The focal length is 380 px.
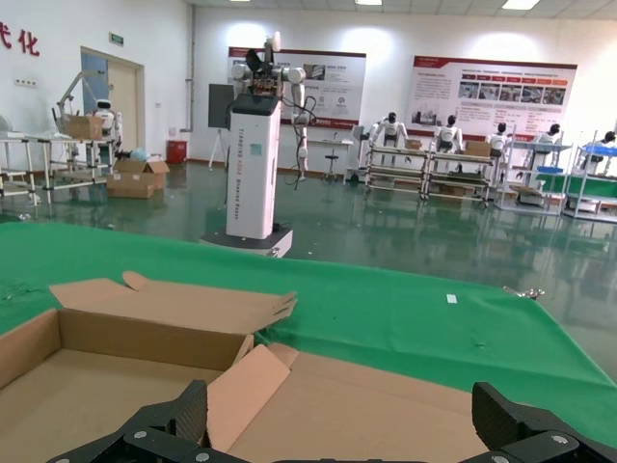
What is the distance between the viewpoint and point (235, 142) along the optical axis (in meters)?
2.462

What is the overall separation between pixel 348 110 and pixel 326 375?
6.473 metres

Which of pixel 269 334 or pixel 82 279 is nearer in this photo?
pixel 269 334

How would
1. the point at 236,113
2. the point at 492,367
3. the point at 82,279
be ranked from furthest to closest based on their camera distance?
the point at 236,113, the point at 82,279, the point at 492,367

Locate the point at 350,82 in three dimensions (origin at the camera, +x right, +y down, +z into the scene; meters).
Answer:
(0.673, -2.555, 6.365)

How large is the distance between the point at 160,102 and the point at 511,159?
19.179 feet

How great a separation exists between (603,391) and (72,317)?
666 millimetres

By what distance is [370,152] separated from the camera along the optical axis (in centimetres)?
617.4

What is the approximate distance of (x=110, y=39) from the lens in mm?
5470

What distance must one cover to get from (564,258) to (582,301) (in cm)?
107.6

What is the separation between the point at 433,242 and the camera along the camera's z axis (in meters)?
3.899

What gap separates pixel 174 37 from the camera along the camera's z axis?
257.05 inches

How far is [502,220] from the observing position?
4948 millimetres

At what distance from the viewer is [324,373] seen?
0.450 metres

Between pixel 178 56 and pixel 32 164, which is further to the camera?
pixel 178 56

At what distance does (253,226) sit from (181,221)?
1.684m

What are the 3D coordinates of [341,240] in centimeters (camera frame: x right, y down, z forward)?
(30.3, 6.7, 368.8)

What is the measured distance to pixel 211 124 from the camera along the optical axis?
6.584m

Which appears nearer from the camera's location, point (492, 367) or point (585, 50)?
point (492, 367)

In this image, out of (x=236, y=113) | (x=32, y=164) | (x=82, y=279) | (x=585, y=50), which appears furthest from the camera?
(x=585, y=50)

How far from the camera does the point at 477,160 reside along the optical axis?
567.6 centimetres

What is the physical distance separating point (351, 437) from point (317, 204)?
4750mm

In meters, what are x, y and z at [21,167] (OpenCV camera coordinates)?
(-3.535, -0.812, 4.569)
